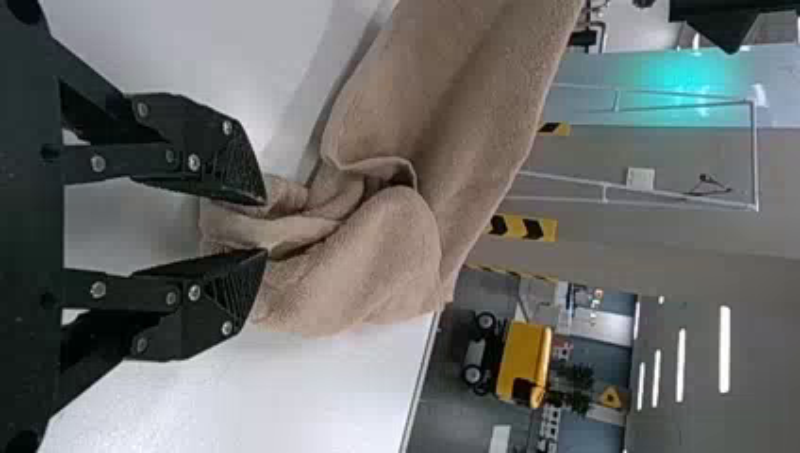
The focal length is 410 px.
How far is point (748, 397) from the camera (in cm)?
441.1
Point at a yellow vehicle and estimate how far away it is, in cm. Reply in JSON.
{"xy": [506, 361], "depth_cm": 381.0}
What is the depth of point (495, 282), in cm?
494.1
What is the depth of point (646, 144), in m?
2.139
